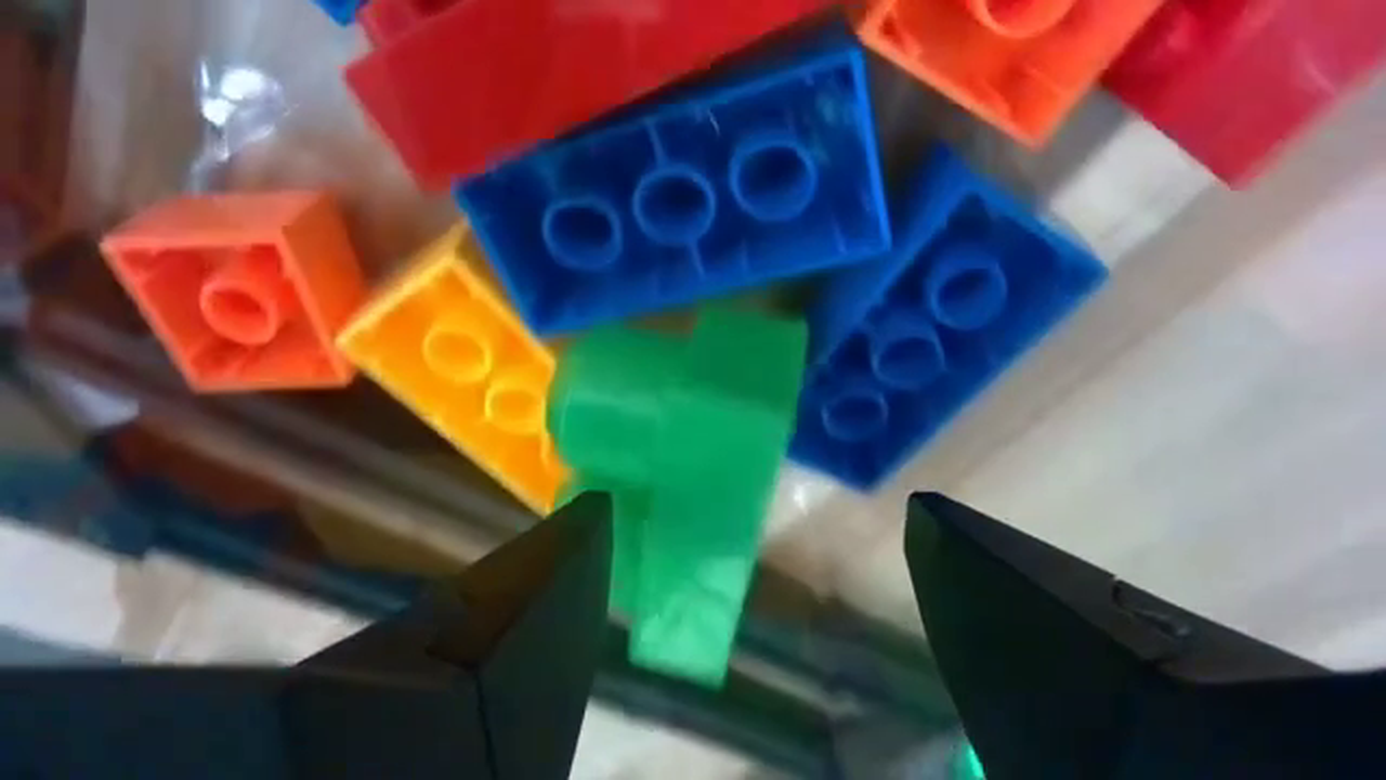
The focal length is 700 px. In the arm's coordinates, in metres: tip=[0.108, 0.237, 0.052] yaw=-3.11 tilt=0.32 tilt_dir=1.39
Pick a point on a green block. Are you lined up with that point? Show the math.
Green block: pixel (672, 404)
Where the gripper would land: (764, 507)
Offset right in the image ~ -0.014 m
Offset up in the image ~ 0.017 m
Image right, in the arm's axes = (cos(yaw), sin(yaw)) = (cos(-3.11), sin(-3.11)) = (-1.000, -0.032)
Image up, in the arm's axes = (-sin(yaw), cos(yaw)) = (0.032, -1.000)
Move = offset right * image right + offset up * image up = -0.014 * (-1.000, -0.032) + 0.017 * (0.032, -1.000) = (0.015, -0.017) m
Target = tip + move = (0.108, 0.237) + (0.015, -0.017) = (0.123, 0.220) m
Length of the move = sqrt(0.015**2 + (-0.017)**2) = 0.023 m
Lined up (within 0.02 m)? 0.023 >= 0.02, so no
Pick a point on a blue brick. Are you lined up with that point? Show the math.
Blue brick: pixel (704, 198)
Where the gripper would land: (764, 507)
Offset right in the image ~ -0.011 m
Offset up in the image ~ 0.038 m
Image right, in the arm's axes = (cos(yaw), sin(yaw)) = (cos(-3.11), sin(-3.11)) = (-1.000, -0.032)
Image up, in the arm's axes = (-sin(yaw), cos(yaw)) = (0.032, -1.000)
Move = offset right * image right + offset up * image up = -0.011 * (-1.000, -0.032) + 0.038 * (0.032, -1.000) = (0.012, -0.038) m
Target = tip + move = (0.108, 0.237) + (0.012, -0.038) = (0.120, 0.199) m
Length of the move = sqrt(0.012**2 + (-0.038)**2) = 0.040 m
Lined up (within 0.02 m)? 0.040 >= 0.02, so no
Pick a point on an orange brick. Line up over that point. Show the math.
Orange brick: pixel (232, 263)
Where the gripper would land: (764, 507)
Offset right in the image ~ -0.094 m
Offset up in the image ~ 0.026 m
Image right, in the arm's axes = (cos(yaw), sin(yaw)) = (cos(-3.11), sin(-3.11)) = (-1.000, -0.032)
Image up, in the arm's axes = (-sin(yaw), cos(yaw)) = (0.032, -1.000)
Move = offset right * image right + offset up * image up = -0.094 * (-1.000, -0.032) + 0.026 * (0.032, -1.000) = (0.095, -0.023) m
Target = tip + move = (0.108, 0.237) + (0.095, -0.023) = (0.203, 0.214) m
Length of the move = sqrt(0.095**2 + (-0.023)**2) = 0.098 m
Lined up before the move (within 0.02 m)? 0.098 >= 0.02, so no
